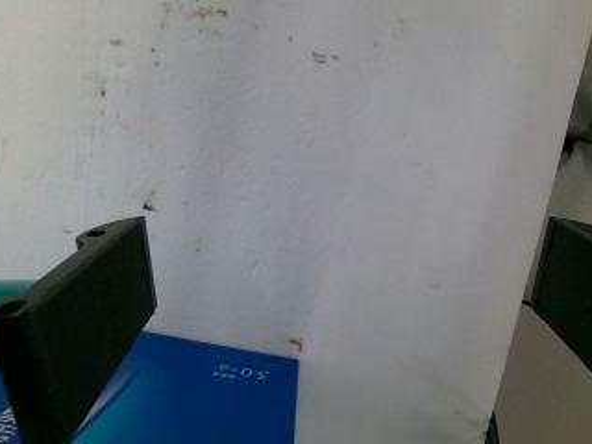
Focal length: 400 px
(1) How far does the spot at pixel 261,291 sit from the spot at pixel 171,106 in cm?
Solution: 13.3 cm.
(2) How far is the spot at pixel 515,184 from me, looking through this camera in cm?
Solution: 25.4 cm.
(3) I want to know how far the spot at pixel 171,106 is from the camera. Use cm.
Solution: 25.5 cm.
